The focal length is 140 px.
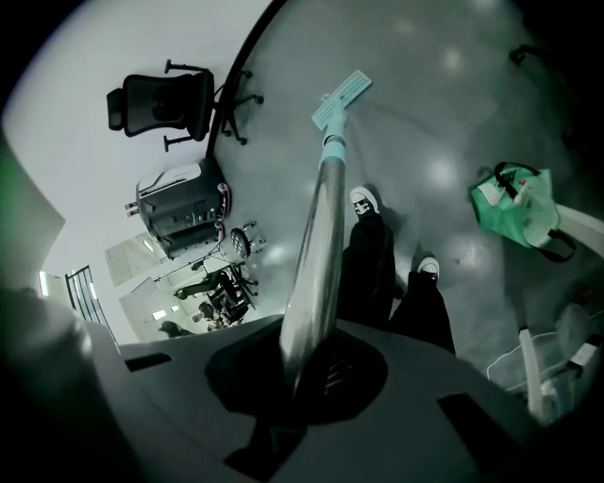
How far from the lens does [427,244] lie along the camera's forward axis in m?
0.524

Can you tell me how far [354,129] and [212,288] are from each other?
7.856 ft

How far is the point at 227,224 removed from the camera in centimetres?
199.7

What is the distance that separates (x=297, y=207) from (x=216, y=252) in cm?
220.9

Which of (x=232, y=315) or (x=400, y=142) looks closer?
(x=400, y=142)

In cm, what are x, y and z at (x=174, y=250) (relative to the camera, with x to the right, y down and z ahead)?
(-202.1, 14.1, 178.5)

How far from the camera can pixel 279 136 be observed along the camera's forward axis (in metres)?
0.847

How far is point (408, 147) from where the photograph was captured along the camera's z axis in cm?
44.8

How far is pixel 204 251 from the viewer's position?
2299 millimetres

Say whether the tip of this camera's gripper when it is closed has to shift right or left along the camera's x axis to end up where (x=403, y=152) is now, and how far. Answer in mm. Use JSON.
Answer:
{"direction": "right", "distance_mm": 429}

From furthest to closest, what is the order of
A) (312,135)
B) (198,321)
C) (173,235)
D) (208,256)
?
(198,321)
(208,256)
(173,235)
(312,135)

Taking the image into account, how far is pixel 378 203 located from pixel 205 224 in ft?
8.091

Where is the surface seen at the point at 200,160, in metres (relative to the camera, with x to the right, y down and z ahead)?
(-1.319, -1.040, 1.457)

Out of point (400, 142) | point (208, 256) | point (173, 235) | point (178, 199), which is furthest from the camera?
point (208, 256)

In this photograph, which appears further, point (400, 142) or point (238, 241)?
point (238, 241)

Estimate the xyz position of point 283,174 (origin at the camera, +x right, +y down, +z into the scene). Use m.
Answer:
(-0.139, -0.475, 0.957)

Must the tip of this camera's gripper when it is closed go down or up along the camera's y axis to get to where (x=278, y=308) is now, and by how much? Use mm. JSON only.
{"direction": "down", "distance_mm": 917}

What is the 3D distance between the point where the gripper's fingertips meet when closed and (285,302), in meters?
1.738

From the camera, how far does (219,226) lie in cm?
215.7

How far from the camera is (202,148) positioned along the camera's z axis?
1415 mm

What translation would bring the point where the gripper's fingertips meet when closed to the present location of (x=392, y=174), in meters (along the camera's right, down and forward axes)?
(0.401, -0.348, 0.431)

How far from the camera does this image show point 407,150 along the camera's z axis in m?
0.456

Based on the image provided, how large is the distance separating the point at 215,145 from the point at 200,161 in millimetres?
284

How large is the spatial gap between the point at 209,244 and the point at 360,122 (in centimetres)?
282.7

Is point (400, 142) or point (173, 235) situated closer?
point (400, 142)

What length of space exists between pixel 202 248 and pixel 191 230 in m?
0.472

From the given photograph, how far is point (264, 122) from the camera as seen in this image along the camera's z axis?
87.2cm
